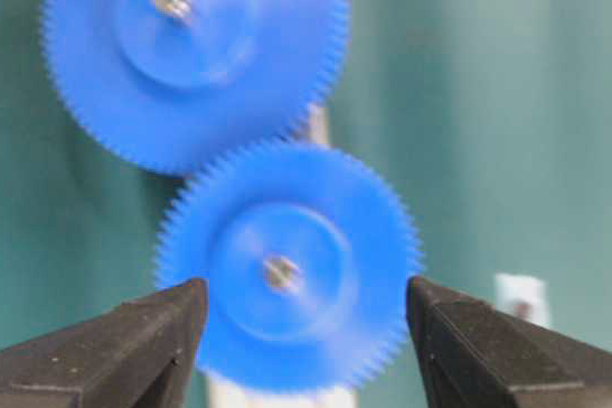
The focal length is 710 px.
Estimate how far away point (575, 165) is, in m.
0.310
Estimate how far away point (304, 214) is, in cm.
24.7
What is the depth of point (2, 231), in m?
0.337
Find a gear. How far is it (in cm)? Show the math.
Position in the image: (301, 241)
Opposite edges: (259, 390), (315, 146)
Apparent size = √((315 − 259)² + (390 − 146)²) = 250 px
Actual size ≈ 9.3 cm
Depth = focal length × actual size ÷ apparent size = 710 × 9.3 ÷ 250 = 26.4 cm
